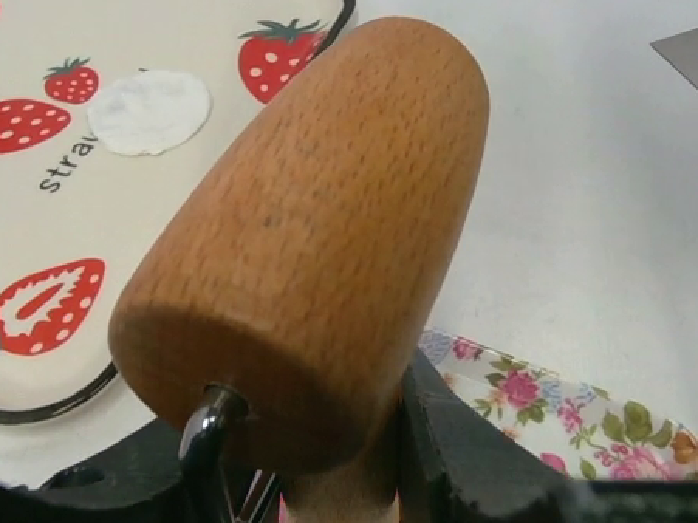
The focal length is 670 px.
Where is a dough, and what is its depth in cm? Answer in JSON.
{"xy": [150, 110], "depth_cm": 39.5}
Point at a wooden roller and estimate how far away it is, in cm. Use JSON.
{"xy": [273, 307], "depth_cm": 5.9}
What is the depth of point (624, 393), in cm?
30.0
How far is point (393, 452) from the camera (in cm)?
10.2
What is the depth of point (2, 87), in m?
0.406
